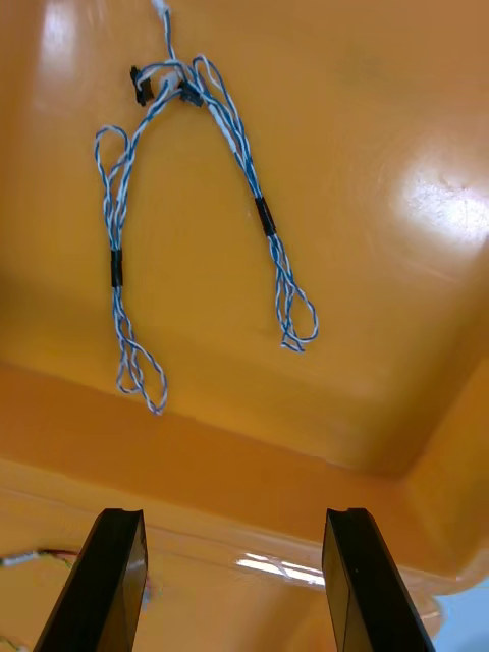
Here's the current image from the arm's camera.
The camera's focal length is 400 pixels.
[INFO] shallower of point <193, 633> and point <68, 49>: Point <68, 49>
[INFO] nearer to lens (point <45, 306> / point <333, 31>): Point <333, 31>
[INFO] est. distance point <45, 306> to point <193, 633>: 27.9 centimeters
[INFO] point <404, 164> depth: 19.6 centimeters
[INFO] depth to point <61, 387>: 22.4 centimeters
